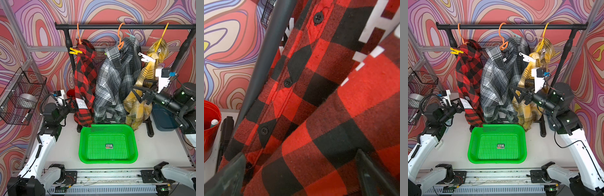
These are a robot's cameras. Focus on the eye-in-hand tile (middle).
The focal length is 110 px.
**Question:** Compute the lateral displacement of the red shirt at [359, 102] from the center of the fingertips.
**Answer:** Just about 4.9 cm right.

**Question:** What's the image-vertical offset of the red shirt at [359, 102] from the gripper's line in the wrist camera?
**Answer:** 4.6 cm up in the wrist view.

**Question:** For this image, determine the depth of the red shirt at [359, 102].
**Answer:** About 8.6 cm from the camera.

